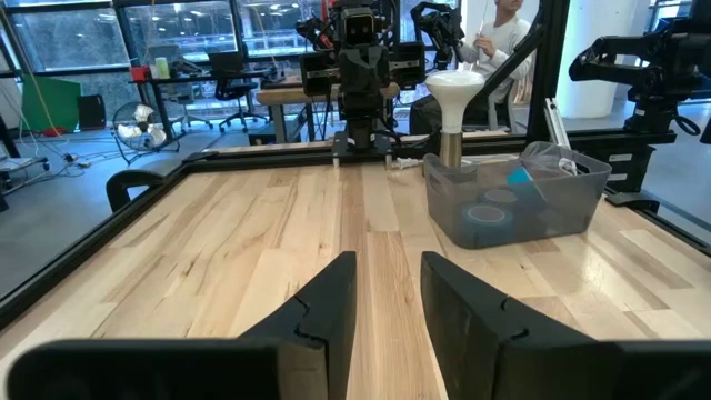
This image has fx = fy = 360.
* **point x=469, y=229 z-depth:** 41.6 cm.
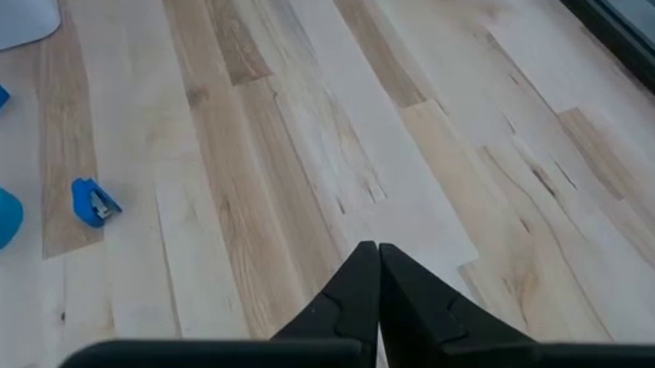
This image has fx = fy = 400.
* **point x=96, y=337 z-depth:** 28.2 cm.
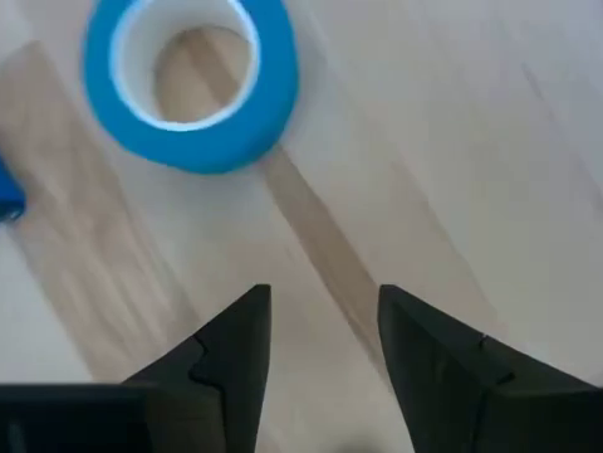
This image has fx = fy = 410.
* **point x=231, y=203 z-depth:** 13.8 cm.
